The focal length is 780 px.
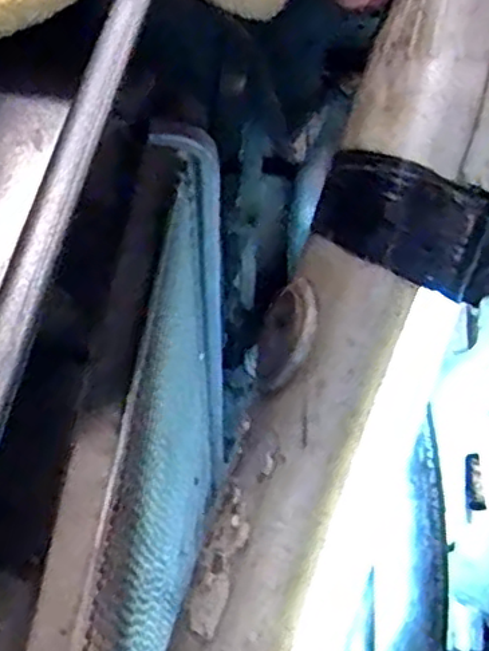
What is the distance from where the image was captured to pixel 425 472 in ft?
0.763

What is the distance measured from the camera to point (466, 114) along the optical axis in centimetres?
20.0

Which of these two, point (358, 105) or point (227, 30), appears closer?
point (358, 105)

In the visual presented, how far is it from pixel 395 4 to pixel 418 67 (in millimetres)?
30

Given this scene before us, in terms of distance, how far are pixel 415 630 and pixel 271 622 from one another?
5.5cm

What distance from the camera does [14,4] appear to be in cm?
15.9

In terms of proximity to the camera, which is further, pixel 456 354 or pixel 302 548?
pixel 456 354

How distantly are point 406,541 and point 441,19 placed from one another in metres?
0.145

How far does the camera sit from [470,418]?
0.310 meters

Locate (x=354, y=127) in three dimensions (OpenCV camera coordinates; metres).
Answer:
(0.031, -0.055, 0.218)

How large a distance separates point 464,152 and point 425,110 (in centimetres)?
1.5

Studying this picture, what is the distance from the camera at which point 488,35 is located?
19.8cm

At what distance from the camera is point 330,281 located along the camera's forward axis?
208 millimetres

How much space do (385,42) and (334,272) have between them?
6.6cm

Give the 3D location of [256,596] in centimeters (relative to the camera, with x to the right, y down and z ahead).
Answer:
(0.3, 6.8, 20.2)

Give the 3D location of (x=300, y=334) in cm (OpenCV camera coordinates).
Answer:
(1.5, 0.2, 21.1)

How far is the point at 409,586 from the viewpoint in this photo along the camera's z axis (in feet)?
0.755

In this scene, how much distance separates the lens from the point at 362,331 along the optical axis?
199 millimetres

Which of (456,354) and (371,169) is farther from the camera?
(456,354)

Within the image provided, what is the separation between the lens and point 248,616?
0.662ft

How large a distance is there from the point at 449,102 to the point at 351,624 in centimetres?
14.7
